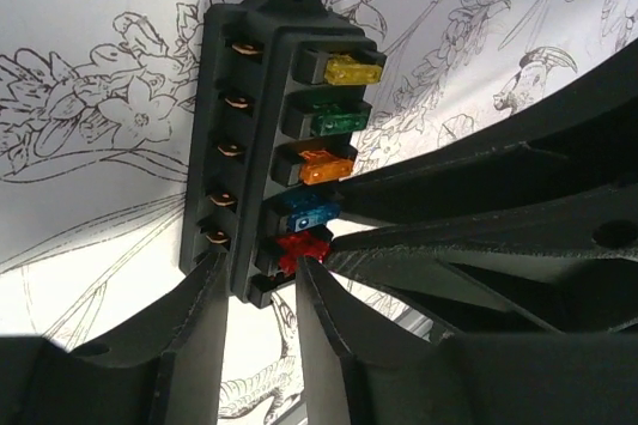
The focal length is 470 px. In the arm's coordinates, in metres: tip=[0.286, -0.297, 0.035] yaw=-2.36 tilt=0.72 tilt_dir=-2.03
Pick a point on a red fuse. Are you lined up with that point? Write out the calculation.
Red fuse: at (302, 243)
Where the gripper would land if lowered straight down: (246, 262)
Error right in the picture: about 0.017 m
Error up in the picture: about 0.004 m
Picture right, in the arm's axes = (cos(yaw), sin(yaw)) = (cos(-2.36), sin(-2.36)) = (-0.710, -0.704)
Picture up, in the arm's axes = (-sin(yaw), cos(yaw)) = (0.704, -0.710)
Move = error right * picture right + error up * picture up = 0.017 * (-0.710, -0.704) + 0.004 * (0.704, -0.710) = (-0.009, -0.015) m
New position = tip + move = (0.286, -0.297) + (-0.009, -0.015) = (0.277, -0.312) m
Length of the move = sqrt((-0.009)^2 + (-0.015)^2) = 0.017 m
Lined up (within 0.02 m)? 0.017 < 0.02, so yes
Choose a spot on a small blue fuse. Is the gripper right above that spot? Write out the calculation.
Small blue fuse: at (311, 210)
Where the gripper would land if lowered straight down: (246, 262)
Error right in the picture: about 0.020 m
Error up in the picture: about 0.017 m
Picture right, in the arm's axes = (cos(yaw), sin(yaw)) = (cos(-2.36), sin(-2.36)) = (-0.710, -0.704)
Picture up, in the arm's axes = (-sin(yaw), cos(yaw)) = (0.704, -0.710)
Move = error right * picture right + error up * picture up = 0.020 * (-0.710, -0.704) + 0.017 * (0.704, -0.710) = (-0.002, -0.026) m
New position = tip + move = (0.286, -0.297) + (-0.002, -0.026) = (0.284, -0.323) m
Length of the move = sqrt((-0.002)^2 + (-0.026)^2) = 0.026 m
Lined up (within 0.02 m)? 0.026 >= 0.02, so no
